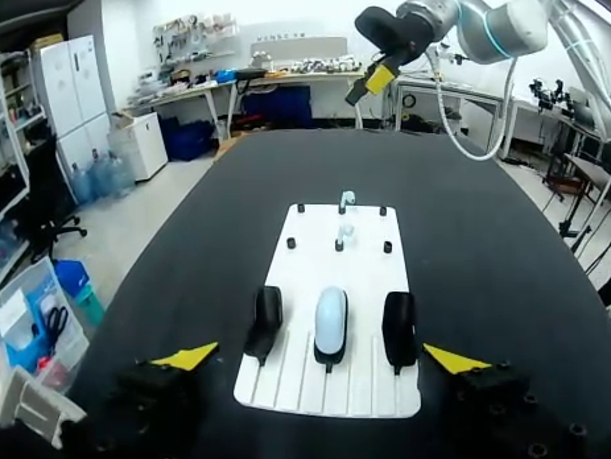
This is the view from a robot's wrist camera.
Give an estimate of the distance between the case near (330,322) and the spot at (343,329). -> Around 0.016 m.
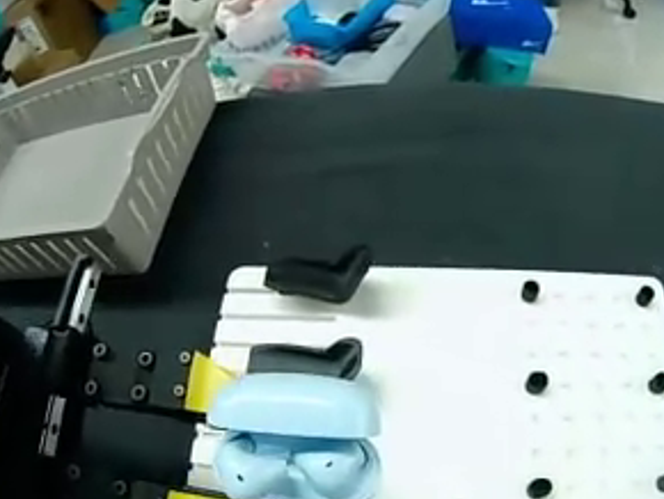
Give an estimate of the distance between the white stand board near (589,342) and the black stand near (319,273). -> Around 0.170 m.
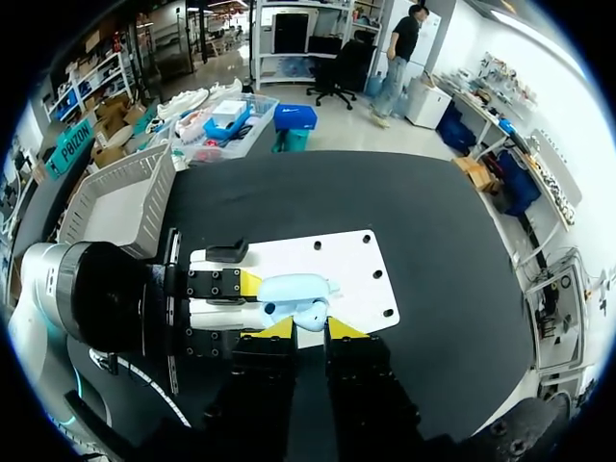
Give an estimate of the distance between the white board near (350,261) and the case near (289,287). -> Around 0.194 m.
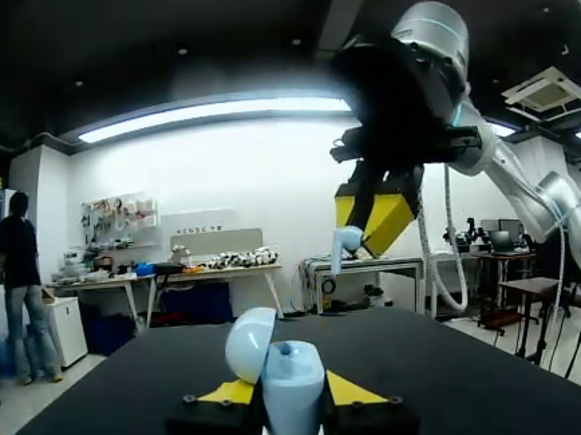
Give an estimate of the distance between the open-lidded blue earbud case near (291,394) and the spot at (158,323). -> Around 2.862 m.
